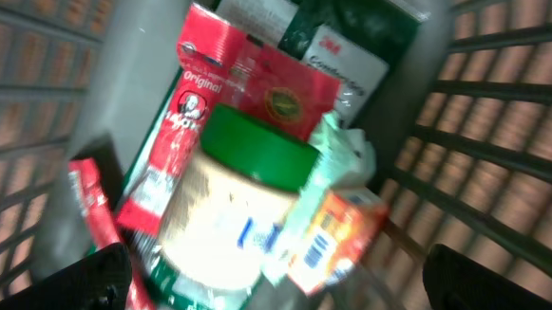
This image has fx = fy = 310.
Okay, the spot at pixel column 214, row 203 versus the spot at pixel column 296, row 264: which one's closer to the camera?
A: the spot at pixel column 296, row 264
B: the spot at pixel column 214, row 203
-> B: the spot at pixel column 214, row 203
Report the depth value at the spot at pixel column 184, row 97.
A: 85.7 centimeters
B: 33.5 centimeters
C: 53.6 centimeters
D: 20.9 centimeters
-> D: 20.9 centimeters
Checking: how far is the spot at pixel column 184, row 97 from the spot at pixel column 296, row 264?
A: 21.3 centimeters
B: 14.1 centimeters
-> B: 14.1 centimeters
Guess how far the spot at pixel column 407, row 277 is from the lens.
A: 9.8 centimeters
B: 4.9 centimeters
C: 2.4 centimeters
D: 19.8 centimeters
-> D: 19.8 centimeters
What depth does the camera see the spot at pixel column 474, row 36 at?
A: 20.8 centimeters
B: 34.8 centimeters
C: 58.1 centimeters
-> A: 20.8 centimeters
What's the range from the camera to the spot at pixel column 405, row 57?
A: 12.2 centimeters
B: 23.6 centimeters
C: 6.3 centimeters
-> B: 23.6 centimeters
